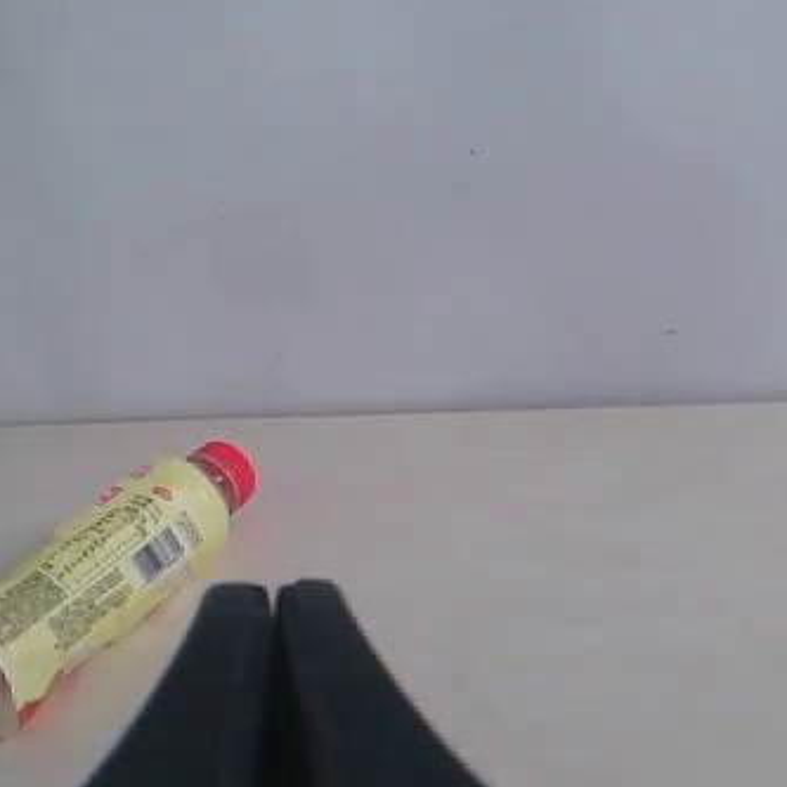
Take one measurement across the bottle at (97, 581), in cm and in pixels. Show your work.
Actual span ~ 6.1 cm
Opposite edges: (56, 533), (136, 627)
Span in the image = sqrt((136 - 56)**2 + (627 - 533)**2) = 123 px
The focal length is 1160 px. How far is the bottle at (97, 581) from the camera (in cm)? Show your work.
Depth = focal length * actual span / span in the image = 1160 * 6.1 / 123 = 57.5 cm
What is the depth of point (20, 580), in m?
0.551
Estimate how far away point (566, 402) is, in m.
0.704
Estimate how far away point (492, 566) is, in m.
0.568
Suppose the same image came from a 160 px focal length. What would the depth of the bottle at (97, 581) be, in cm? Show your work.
Depth = focal length * actual span / span in the image = 160 * 6.1 / 123 = 7.9 cm
